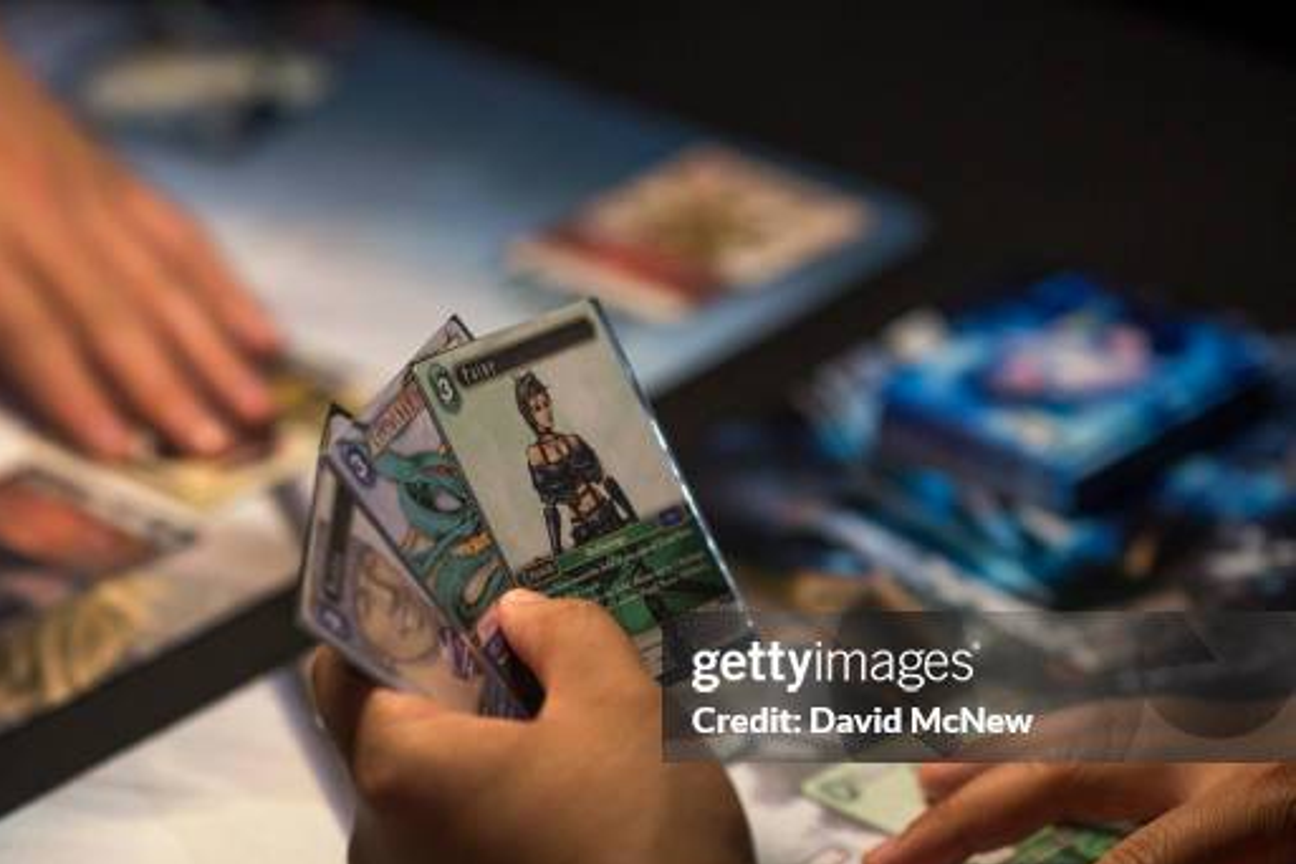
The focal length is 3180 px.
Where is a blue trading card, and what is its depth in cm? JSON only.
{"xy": [1067, 390], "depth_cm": 82.5}
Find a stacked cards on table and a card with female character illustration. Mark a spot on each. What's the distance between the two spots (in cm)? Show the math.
Stacked cards on table: pixel (1029, 456), depth ≈ 80.0 cm
Card with female character illustration: pixel (577, 473), depth ≈ 63.7 cm
Offset across the image ≈ 11.7 cm
Depth offset = 80.0 - 63.7 = 16.3 cm
Total distance = √(offset across the image² + depth offset²) = √(11.7² + 16.3²) = 20.1 cm
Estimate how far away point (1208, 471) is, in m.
0.81
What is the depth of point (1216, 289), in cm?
90.6
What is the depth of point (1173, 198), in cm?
96.3
